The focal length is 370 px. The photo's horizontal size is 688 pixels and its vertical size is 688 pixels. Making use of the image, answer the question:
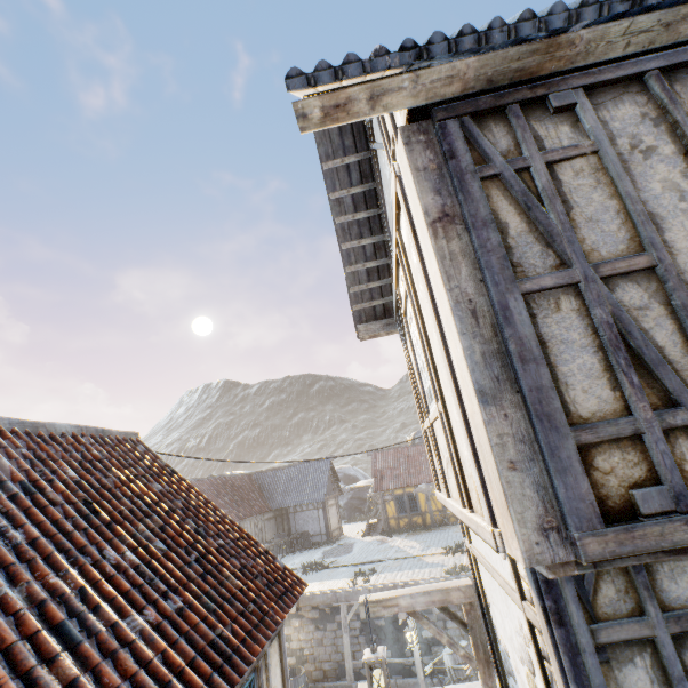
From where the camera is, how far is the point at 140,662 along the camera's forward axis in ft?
9.66

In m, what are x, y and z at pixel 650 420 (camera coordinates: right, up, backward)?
(1.61, -0.40, -1.88)

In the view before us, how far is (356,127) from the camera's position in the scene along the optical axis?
5.79 meters

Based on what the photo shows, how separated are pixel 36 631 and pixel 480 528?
3.26 meters

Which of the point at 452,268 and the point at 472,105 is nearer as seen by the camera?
the point at 452,268

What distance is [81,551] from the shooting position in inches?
144

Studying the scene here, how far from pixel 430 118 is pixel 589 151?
113 cm

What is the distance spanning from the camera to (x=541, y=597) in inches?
87.3

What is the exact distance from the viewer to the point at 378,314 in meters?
6.90

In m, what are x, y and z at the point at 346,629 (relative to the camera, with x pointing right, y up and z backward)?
(0.14, -11.47, -14.52)

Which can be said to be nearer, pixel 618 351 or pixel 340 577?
pixel 618 351

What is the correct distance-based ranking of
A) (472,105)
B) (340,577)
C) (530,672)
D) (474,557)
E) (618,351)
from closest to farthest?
(618,351), (472,105), (530,672), (474,557), (340,577)

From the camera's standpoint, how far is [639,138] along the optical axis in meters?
2.45

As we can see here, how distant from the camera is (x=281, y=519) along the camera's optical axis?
28136 millimetres

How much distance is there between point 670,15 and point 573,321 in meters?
2.06

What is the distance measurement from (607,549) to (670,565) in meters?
0.93

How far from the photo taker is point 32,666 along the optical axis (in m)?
2.40

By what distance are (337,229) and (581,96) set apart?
13.6 feet

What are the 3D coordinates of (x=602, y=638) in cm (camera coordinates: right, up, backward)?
(152, -173, -209)

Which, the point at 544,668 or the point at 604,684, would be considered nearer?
the point at 604,684

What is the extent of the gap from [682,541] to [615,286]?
4.47ft

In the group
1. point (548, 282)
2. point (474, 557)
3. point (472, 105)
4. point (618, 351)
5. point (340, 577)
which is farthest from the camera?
point (340, 577)

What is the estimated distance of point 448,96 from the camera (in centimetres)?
256
